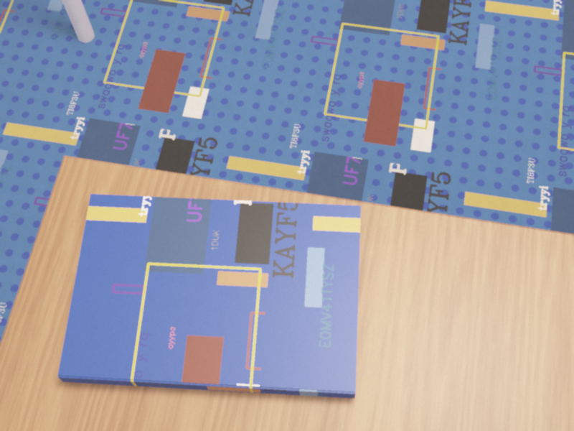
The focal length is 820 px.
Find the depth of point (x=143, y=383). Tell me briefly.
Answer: Its depth is about 471 mm.
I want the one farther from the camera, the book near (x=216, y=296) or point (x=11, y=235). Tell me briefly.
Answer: The more distant is point (x=11, y=235).
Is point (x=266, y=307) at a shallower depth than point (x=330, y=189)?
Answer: Yes.
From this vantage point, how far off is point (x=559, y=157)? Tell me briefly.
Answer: Maybe 1263 mm.
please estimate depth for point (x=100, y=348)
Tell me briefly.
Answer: 475 mm or so.
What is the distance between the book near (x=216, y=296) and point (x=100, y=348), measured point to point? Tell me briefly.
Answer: roughly 73 mm
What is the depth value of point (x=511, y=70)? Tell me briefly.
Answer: I'd estimate 1332 mm.
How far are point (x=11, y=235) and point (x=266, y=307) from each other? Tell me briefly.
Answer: roughly 856 mm
